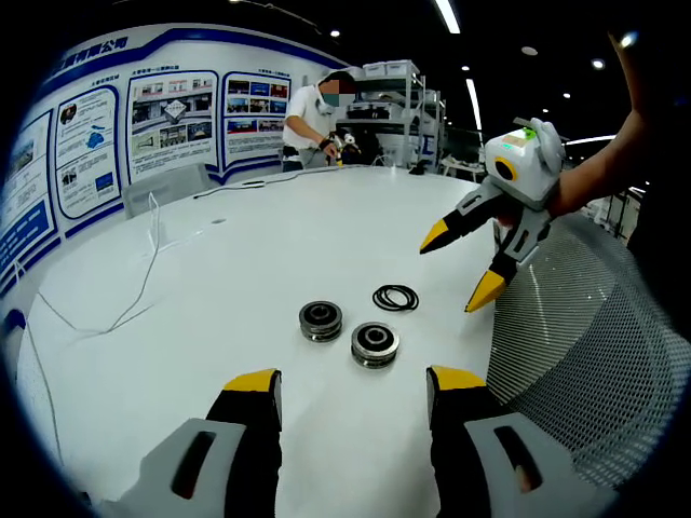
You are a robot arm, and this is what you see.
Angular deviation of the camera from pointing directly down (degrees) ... 61 deg
